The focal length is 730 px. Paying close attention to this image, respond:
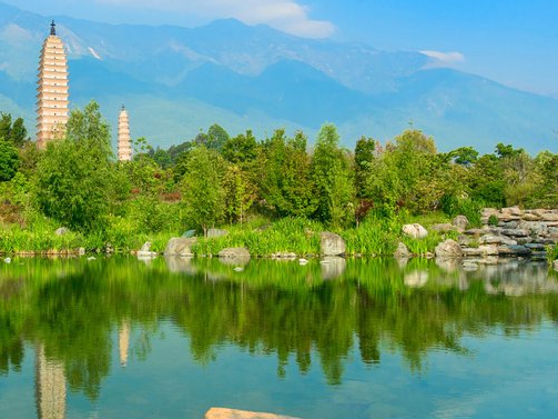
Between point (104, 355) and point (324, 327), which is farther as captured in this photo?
point (324, 327)

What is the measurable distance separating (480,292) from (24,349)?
38.3 feet

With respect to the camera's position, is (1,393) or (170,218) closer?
(1,393)

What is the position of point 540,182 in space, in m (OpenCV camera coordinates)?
(12.20, -1.35, 37.87)

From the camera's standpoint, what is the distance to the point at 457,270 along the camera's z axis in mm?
24708

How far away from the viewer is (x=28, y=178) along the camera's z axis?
128ft

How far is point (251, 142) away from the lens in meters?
47.6

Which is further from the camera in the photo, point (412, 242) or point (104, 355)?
point (412, 242)

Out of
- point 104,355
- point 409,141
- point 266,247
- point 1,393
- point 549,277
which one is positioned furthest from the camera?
point 409,141

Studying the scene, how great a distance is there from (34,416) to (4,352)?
3.13 metres

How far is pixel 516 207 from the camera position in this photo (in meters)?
35.9

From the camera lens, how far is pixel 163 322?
1296 cm

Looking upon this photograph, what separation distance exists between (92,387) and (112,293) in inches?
332

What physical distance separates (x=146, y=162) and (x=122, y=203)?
716 cm

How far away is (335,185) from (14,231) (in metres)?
13.9

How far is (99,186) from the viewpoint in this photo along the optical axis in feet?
103

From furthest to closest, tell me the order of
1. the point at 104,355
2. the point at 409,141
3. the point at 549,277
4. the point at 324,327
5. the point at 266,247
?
the point at 409,141, the point at 266,247, the point at 549,277, the point at 324,327, the point at 104,355

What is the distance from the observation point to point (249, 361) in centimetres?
1007

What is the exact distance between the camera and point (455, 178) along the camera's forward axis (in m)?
38.2

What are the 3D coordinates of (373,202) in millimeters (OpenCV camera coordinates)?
(4178, -345, 35226)

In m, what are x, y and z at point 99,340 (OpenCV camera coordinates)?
(-2.77, 2.03, 11.09)

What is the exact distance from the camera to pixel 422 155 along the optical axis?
40463 mm

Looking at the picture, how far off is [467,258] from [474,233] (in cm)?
384
